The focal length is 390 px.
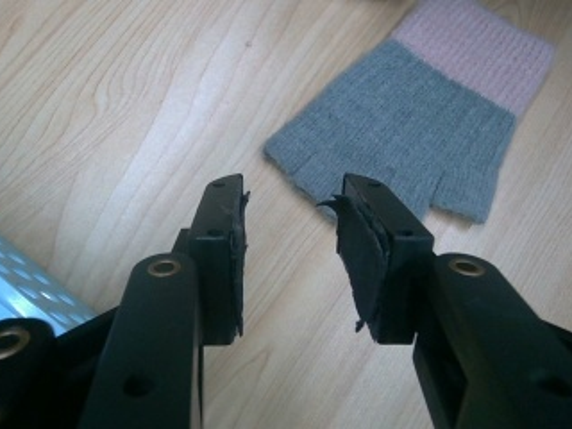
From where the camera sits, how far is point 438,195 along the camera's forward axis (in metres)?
0.212

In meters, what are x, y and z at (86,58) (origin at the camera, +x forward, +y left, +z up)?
(0.217, 0.116, 0.091)

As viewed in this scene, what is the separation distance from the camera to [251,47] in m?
0.230

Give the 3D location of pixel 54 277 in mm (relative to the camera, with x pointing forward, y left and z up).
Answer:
(181, 112, -31)

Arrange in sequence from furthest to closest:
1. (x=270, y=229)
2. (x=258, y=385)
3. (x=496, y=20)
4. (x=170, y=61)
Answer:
(x=496, y=20) > (x=170, y=61) > (x=270, y=229) > (x=258, y=385)

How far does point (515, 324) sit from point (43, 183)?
21.2 centimetres

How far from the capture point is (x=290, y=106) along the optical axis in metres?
0.220

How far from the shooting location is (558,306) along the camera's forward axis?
201mm

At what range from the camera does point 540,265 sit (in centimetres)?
20.7

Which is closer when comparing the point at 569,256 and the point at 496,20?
the point at 569,256

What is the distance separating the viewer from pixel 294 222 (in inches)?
7.90

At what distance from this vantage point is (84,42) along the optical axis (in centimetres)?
22.1

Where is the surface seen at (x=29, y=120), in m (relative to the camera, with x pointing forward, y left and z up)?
(0.203, 0.141, 0.052)

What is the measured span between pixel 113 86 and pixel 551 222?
0.252 metres

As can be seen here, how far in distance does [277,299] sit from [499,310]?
0.132 m

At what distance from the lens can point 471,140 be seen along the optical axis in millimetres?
223

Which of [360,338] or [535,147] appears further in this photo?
[535,147]

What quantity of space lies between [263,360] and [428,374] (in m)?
0.118

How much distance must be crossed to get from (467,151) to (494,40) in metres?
0.083

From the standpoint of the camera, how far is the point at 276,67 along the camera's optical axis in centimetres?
22.7

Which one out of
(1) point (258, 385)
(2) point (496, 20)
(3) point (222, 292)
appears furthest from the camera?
(2) point (496, 20)

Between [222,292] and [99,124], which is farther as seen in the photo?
[99,124]

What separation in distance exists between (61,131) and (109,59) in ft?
0.168
